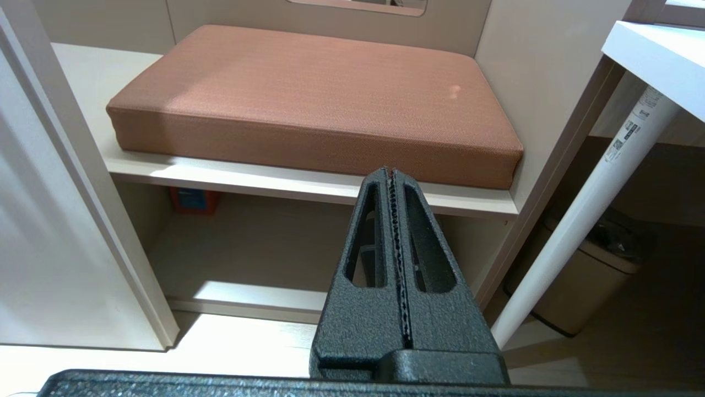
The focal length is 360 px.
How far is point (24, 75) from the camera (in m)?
0.380
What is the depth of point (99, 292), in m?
0.624
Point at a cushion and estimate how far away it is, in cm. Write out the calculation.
Pixel: (314, 99)
Endpoints: (129, 83), (510, 123)
Apparent span = sqrt((510 - 129)^2 + (123 - 83)^2) = 383 px
Physical span: about 66.3 cm
Depth = focal length * physical span / apparent span = 360 * 66.3 / 383 = 62.3 cm
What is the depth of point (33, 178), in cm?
46.5
